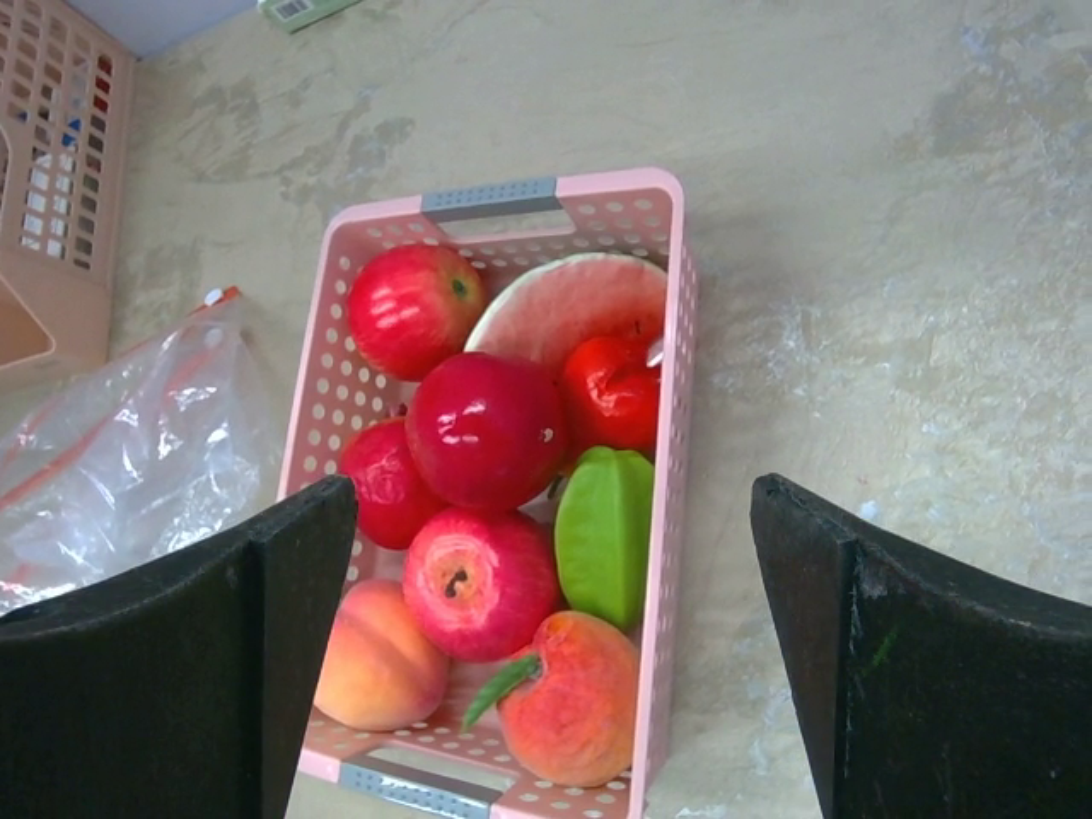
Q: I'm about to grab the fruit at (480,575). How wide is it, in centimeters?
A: 7.7 centimeters
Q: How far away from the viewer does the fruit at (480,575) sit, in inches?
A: 12.3 inches
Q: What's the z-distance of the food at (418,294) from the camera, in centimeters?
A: 35.4 centimeters
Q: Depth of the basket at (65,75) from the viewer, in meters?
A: 0.575 meters
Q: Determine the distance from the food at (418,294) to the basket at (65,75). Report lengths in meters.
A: 0.477 meters
